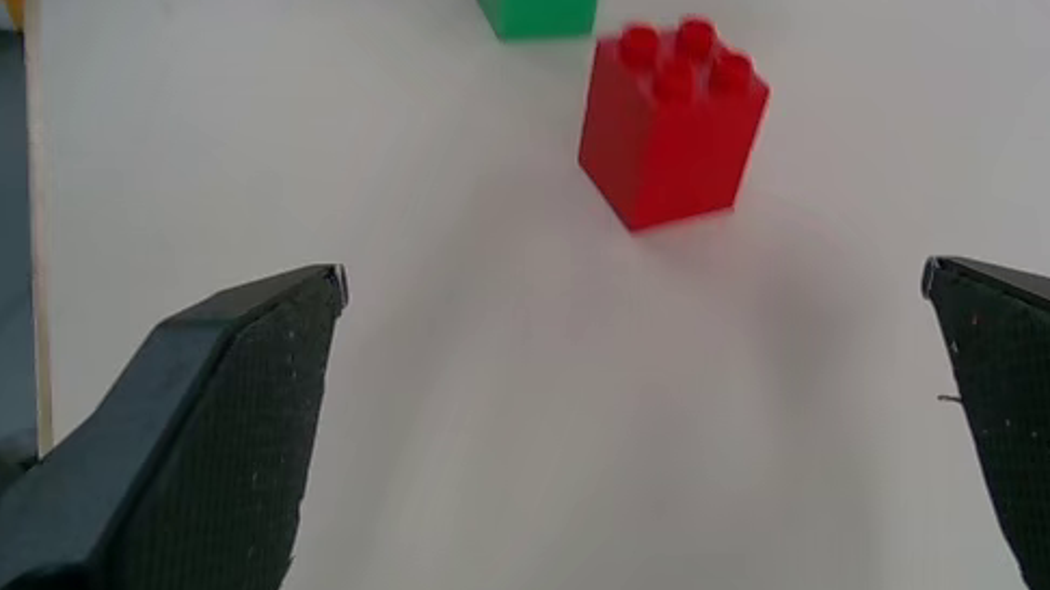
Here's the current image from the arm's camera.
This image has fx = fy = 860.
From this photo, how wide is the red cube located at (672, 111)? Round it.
About 4 centimetres
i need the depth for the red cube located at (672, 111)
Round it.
About 19 centimetres
